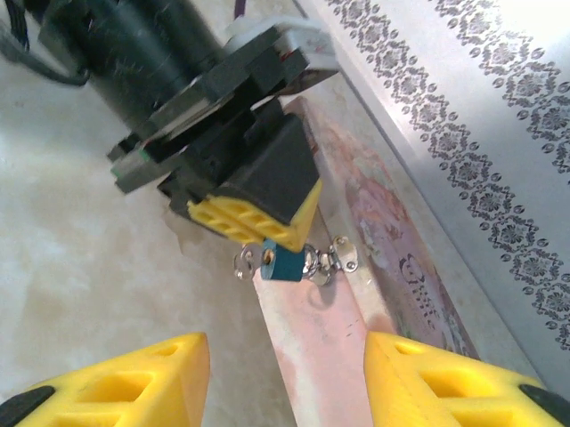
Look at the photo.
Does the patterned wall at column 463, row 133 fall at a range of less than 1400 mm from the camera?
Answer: Yes.
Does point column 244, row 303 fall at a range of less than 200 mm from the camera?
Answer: No.
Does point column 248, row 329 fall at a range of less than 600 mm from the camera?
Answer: Yes.
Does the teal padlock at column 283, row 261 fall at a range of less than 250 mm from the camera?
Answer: Yes.
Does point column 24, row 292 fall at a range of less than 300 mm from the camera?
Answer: Yes.
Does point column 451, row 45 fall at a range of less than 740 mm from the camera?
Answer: Yes.
